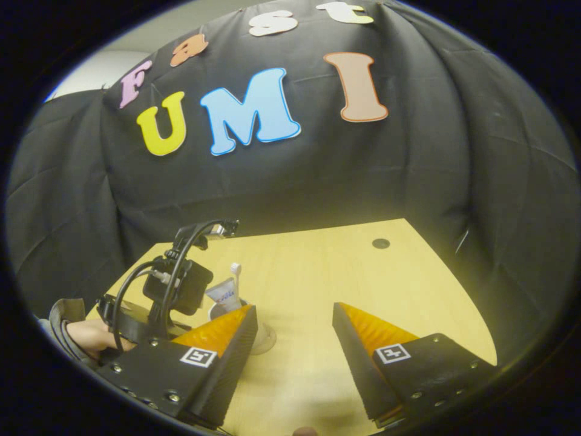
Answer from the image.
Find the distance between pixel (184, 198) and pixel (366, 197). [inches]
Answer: I get 28.6 inches.
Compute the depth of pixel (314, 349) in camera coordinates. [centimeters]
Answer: The camera is 26.4 centimeters from pixel (314, 349).
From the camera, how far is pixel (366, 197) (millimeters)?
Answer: The depth is 619 millimeters.
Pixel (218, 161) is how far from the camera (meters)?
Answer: Depth: 0.662 meters.
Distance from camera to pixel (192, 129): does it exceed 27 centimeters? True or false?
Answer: true
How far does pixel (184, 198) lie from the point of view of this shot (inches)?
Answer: It's roughly 29.7 inches from the lens.
